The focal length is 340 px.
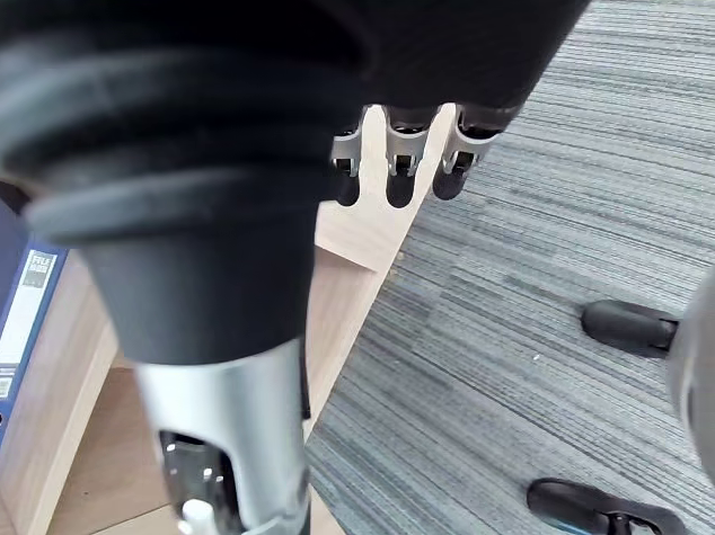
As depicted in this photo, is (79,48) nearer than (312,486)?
Yes

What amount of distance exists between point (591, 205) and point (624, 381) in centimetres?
27.1

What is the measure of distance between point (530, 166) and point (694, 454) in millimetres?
481

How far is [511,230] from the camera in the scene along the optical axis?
0.603 meters

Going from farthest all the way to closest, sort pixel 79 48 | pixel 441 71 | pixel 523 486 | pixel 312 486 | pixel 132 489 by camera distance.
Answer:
pixel 312 486
pixel 523 486
pixel 132 489
pixel 441 71
pixel 79 48

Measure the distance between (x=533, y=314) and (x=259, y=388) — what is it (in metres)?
0.589

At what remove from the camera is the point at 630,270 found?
512mm

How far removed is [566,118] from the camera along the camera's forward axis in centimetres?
59.7

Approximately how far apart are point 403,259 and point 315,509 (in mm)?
484

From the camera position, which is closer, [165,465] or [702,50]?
[165,465]

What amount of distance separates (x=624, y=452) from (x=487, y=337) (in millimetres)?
236

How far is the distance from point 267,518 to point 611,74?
76.8 cm

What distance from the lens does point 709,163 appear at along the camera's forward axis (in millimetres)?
492

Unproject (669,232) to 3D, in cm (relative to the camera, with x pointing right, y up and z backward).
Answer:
(45.2, 5.1, -50.0)

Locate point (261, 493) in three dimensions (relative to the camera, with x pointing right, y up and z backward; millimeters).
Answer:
(-17, -41, -59)

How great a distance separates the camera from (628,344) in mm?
480

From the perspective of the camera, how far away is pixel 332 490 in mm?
656

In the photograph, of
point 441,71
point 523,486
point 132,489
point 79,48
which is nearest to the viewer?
point 79,48

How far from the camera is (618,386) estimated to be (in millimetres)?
490

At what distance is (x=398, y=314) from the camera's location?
2.189ft

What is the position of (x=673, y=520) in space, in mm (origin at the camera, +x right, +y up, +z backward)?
(415, -333, -425)

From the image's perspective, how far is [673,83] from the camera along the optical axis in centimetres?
53.1

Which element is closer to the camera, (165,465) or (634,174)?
(165,465)
